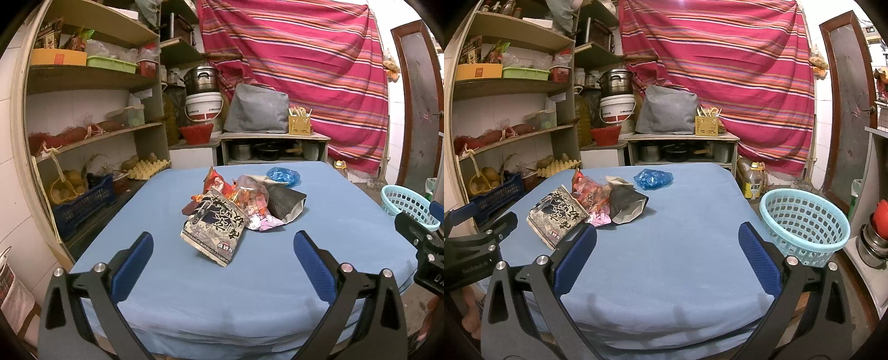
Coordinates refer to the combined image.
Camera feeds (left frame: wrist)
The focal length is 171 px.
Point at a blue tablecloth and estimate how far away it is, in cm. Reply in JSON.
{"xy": [249, 291], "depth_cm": 20.0}
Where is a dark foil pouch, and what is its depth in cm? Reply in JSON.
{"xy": [286, 205], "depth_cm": 32.6}
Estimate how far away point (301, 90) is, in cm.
120.7
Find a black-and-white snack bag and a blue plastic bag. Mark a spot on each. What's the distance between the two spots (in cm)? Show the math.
Black-and-white snack bag: pixel (215, 225), depth: about 27.5 cm
Blue plastic bag: pixel (283, 176), depth: about 47.8 cm
Difference across the image: about 21.0 cm
Depth difference = 47.8 - 27.5 = 20.3 cm
Total distance = sqrt(difference across the image^2 + depth difference^2) = sqrt(21.0^2 + 20.3^2) = 29.2 cm
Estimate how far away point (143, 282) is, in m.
0.217
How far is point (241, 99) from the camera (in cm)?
111.6
